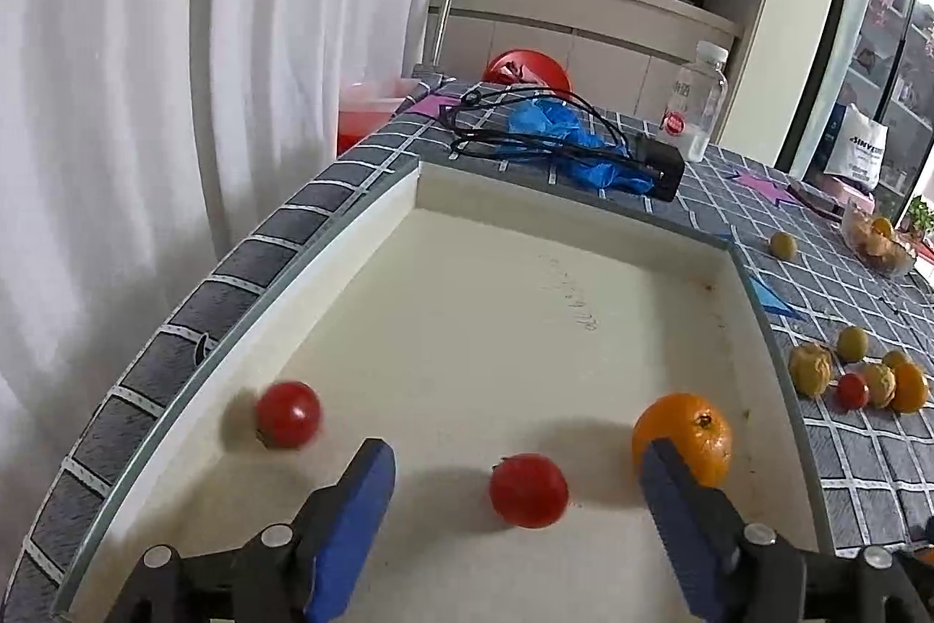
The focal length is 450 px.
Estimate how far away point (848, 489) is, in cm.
16.7
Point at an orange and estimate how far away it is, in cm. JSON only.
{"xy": [690, 421], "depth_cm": 13.9}
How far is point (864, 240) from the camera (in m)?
0.416
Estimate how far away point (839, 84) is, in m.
1.148
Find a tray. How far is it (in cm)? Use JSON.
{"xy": [477, 320], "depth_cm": 20.5}
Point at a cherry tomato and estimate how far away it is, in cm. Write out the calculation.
Position in the image: (525, 487)
Endpoints: (489, 490), (568, 490)
Span in the image = 568 - 489 = 79 px
True span ≈ 2.3 cm
Depth = focal length * true span / span in the image = 450 * 2.3 / 79 = 13.1 cm
